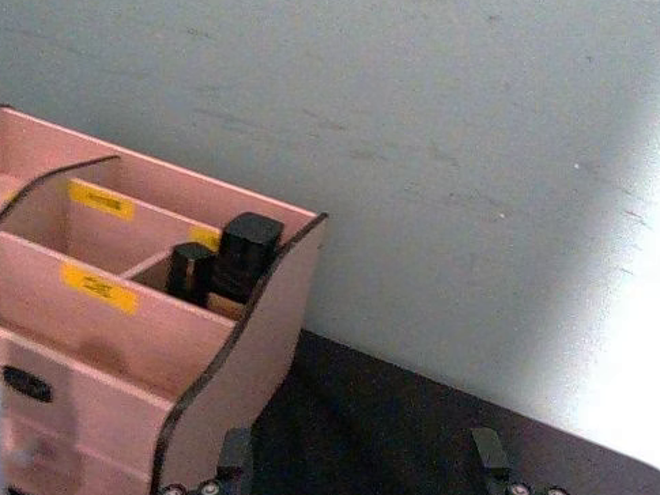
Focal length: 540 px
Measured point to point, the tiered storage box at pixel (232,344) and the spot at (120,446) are 7 cm apart.
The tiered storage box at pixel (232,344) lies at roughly 27 cm from the camera.
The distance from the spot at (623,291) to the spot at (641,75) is 16 cm.
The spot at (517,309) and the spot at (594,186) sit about 11 cm from each other.
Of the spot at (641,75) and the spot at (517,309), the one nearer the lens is the spot at (641,75).
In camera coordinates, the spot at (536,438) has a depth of 42 cm.
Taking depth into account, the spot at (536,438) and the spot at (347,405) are 16 cm apart.
